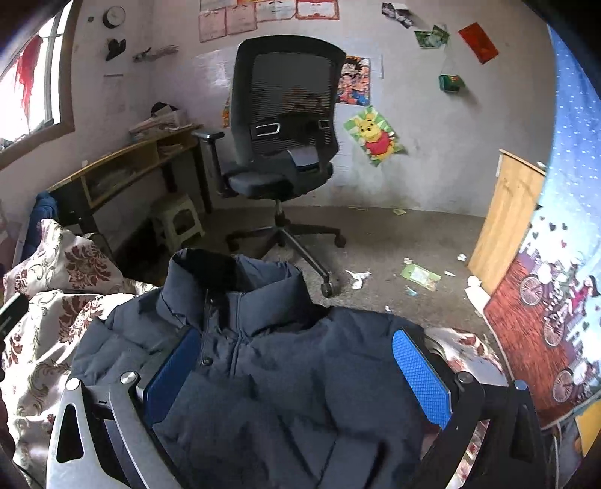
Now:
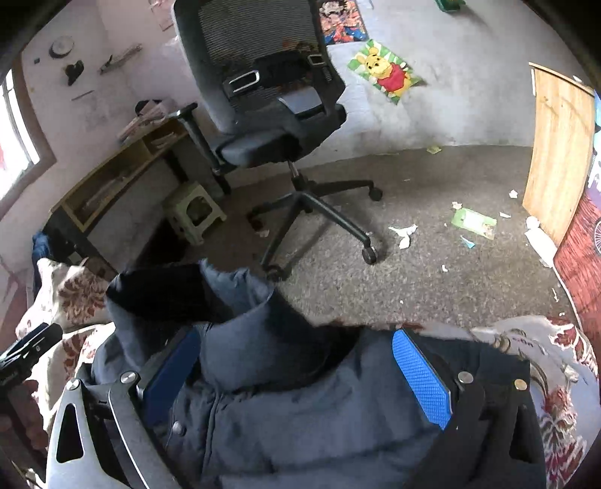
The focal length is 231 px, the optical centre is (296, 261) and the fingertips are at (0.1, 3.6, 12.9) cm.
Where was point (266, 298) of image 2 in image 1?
[296, 274]
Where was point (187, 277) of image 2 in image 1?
[226, 260]
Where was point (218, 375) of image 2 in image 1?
[246, 322]
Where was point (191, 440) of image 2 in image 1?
[218, 366]
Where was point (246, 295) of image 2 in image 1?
[285, 272]
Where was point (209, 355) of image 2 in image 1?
[241, 310]
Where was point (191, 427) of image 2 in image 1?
[218, 358]
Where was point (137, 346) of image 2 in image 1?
[187, 299]
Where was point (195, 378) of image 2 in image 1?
[224, 326]
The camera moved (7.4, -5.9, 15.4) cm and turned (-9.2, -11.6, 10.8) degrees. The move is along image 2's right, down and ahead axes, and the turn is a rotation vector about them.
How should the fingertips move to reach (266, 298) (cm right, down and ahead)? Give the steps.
Same point in image 1: (296, 274)
Lens distortion: small
Without the rotation = (296, 274) rotated by (9.2, 11.6, -10.8) degrees = (342, 232)
Shift in x = 342 - 266 = 76 px
Pixels from centre = 342 - 296 = 46 px
Depth = (focal length * move right - pixels from centre * move ahead) / shift = (231 * 7.4 - 46 * 15.4) / 76 = (1709.4 - 708.4) / 76 = 1001 / 76 = 13.2 cm
Right of the camera = (x - centre x) * depth / focal length = (266 - 296) * 13.2 / 231 = -1.7 cm
Down from the camera = (y - centre y) * depth / focal length = (298 - 261) * 13.2 / 231 = 2.1 cm
From the fingertips = (right, down, depth) - fingertips = (-1.7, 2.1, 13.2) - (0.1, 3.6, 12.9) = (-1.8, -1.5, 0.3) cm
Would the fingertips close on that exact spot? maybe
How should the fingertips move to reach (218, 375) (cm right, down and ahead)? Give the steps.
Same point in image 1: (246, 322)
Lens distortion: too large to triangulate
Depth by eye ≈ 17.6 cm
Right of the camera ≈ -6.8 cm
Down from the camera ≈ 10.0 cm
From the fingertips = (right, down, depth) - fingertips = (-6.8, 10.0, 17.6) - (0.1, 3.6, 12.9) = (-6.9, 6.4, 4.7) cm
Would the fingertips close on that exact spot? no
